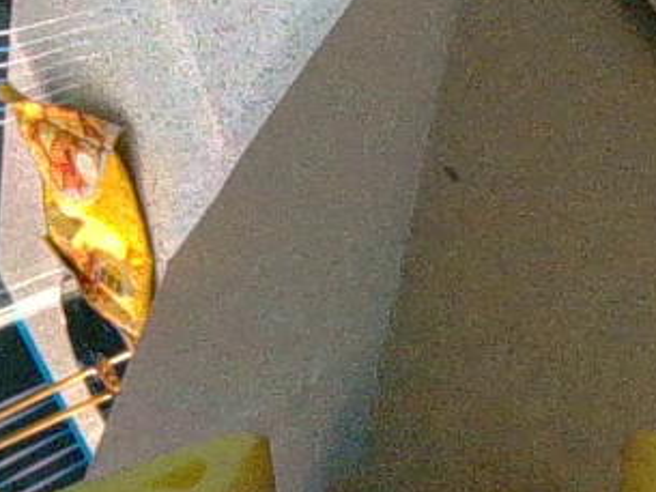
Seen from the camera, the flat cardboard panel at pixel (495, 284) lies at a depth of 103 mm.
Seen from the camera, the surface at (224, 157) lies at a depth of 404 mm.
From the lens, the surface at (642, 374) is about 107 mm away.
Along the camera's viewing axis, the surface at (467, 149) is 109 mm out.
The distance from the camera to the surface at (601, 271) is 112 mm.
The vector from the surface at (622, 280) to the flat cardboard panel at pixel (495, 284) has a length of 22 mm.
